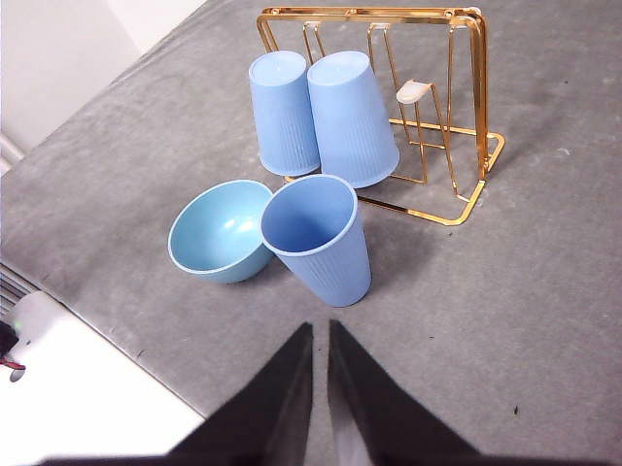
Between the point at column 402, row 440 and the point at column 256, row 319, which is at greater depth?
a. the point at column 402, row 440 b. the point at column 256, row 319
b
which one closer to camera, the point at column 402, row 26 or the point at column 290, row 370?
a. the point at column 402, row 26 b. the point at column 290, row 370
b
Estimate the real-world distance between the point at column 256, row 319 and the point at column 378, row 72.
a. 15.5 inches b. 7.3 inches
a
